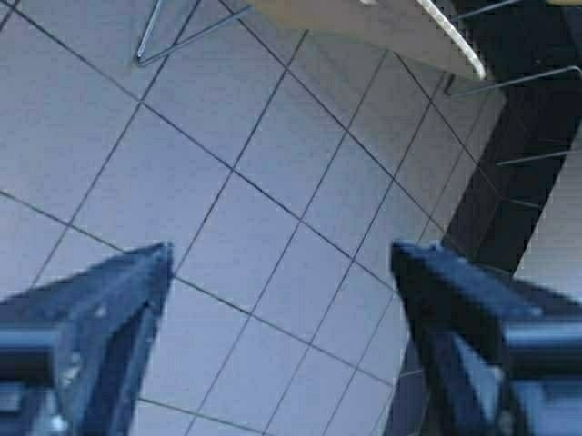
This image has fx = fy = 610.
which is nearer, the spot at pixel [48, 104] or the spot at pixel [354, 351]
The spot at pixel [48, 104]
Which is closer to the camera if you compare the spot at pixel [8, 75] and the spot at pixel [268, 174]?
The spot at pixel [8, 75]
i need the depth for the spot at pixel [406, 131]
Approx. 1.71 m
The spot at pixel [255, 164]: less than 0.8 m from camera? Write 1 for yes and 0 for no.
0
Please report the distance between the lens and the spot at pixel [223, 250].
Approx. 1.36 m
